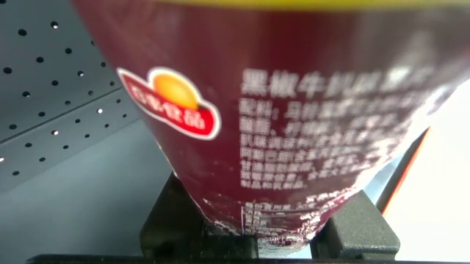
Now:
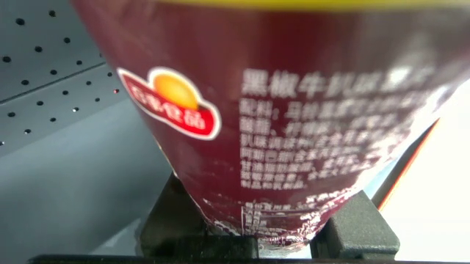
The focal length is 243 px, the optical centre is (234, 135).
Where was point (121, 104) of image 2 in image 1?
[129, 128]
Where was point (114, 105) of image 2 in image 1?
[123, 129]
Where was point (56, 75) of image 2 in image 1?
[70, 106]
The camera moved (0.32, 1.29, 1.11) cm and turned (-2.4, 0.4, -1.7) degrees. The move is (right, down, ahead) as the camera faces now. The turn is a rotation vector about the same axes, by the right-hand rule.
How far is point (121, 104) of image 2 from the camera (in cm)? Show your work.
Match in image 1: (129, 128)
Lens distortion: small
Corrected for the turn = (129, 128) rotated by (2.4, -0.4, 1.7) degrees = (127, 115)
Parallax in y = 115 - 104 = 11 px
Pixels from centre = 115 - 135 = -20 px
Depth = (focal length · move down - pixels from centre · move ahead) / parallax = (243 · 1.29 - (-20) · 1.11) / 11 = (313.47 - (-22.2)) / 11 = 335.67 / 11 = 30.5 cm
